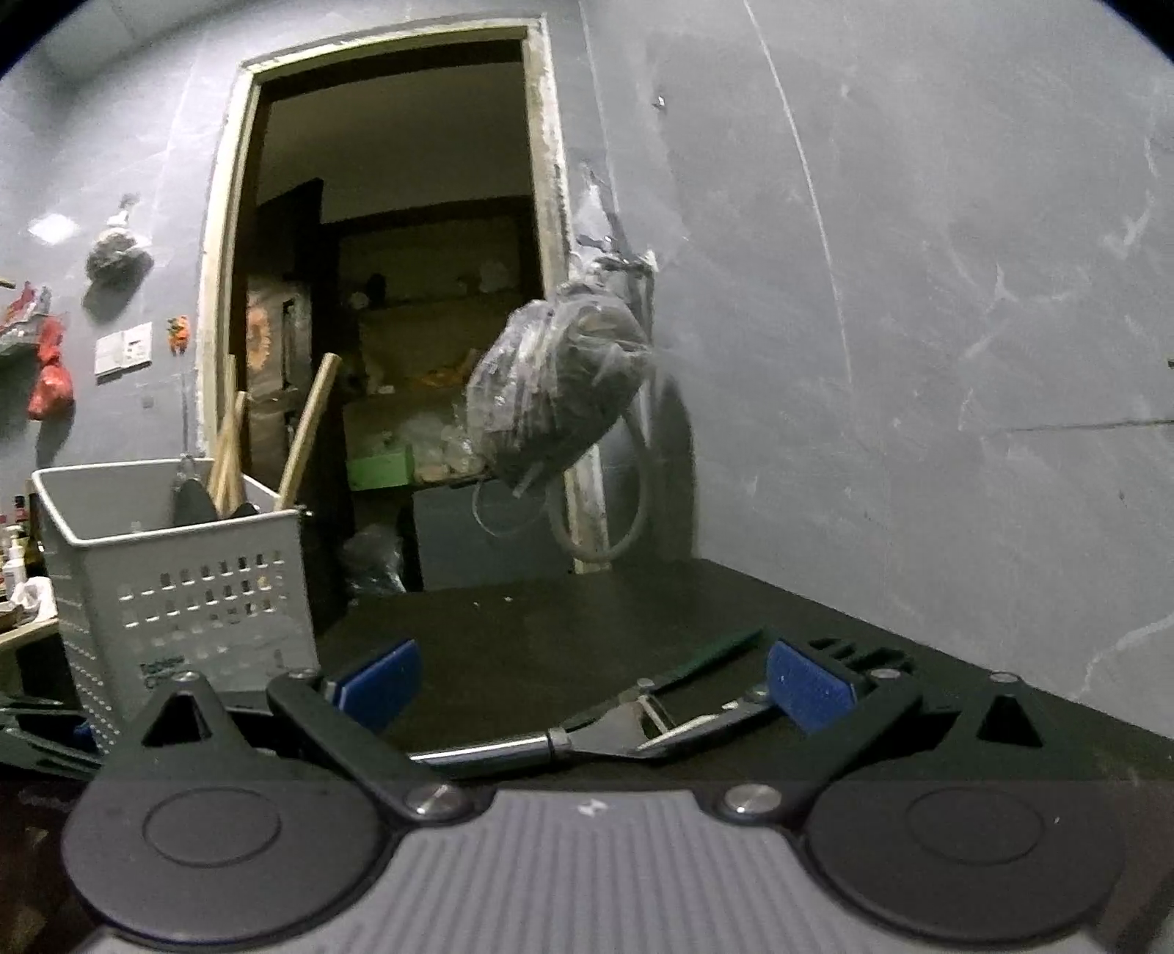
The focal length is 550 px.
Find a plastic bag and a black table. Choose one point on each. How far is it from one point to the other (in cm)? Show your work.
Plastic bag: pixel (558, 390), depth ≈ 67.6 cm
Black table: pixel (514, 632), depth ≈ 49.1 cm
Gap across the image ≈ 26.3 cm
Depth gap = 67.6 − 49.1 = 18.5 cm
Straight-line distance = √(gap across the image² + depth gap²) = √(26.3² + 18.5²) = 32.2 cm
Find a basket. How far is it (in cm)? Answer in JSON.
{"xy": [184, 588], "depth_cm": 16.4}
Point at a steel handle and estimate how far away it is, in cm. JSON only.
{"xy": [588, 738], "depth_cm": 26.1}
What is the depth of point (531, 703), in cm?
33.1
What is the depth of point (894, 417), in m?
0.344
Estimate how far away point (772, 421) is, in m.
0.527
